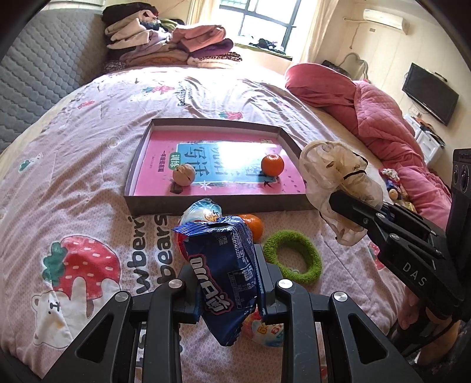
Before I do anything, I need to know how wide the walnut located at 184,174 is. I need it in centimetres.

Around 3.2cm across.

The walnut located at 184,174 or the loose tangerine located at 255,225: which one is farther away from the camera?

The walnut is the farther one.

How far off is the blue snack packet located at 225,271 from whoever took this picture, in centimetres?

8.0cm.

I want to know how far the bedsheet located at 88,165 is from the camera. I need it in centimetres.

Roughly 24.3cm.

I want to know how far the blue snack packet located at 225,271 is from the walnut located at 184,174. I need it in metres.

Looks like 0.188m.

